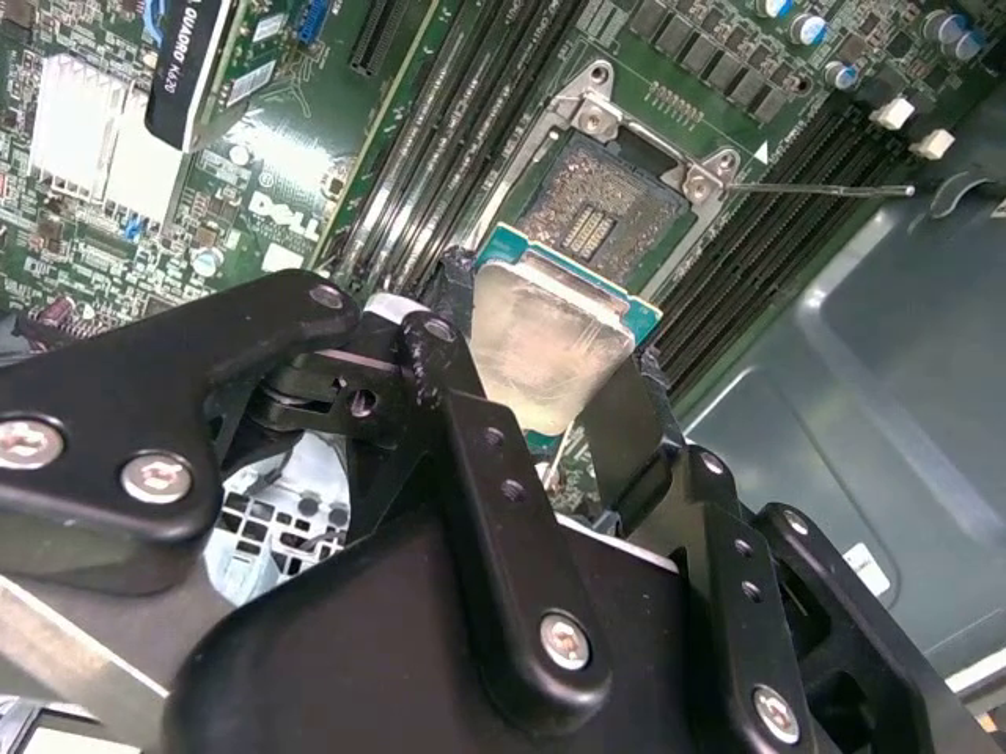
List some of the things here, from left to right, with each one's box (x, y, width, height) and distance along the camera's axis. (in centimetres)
- green motherboard: [0, 0, 1006, 396]; 20.6 cm
- metal CPU socket: [517, 134, 171, 150]; 22.7 cm

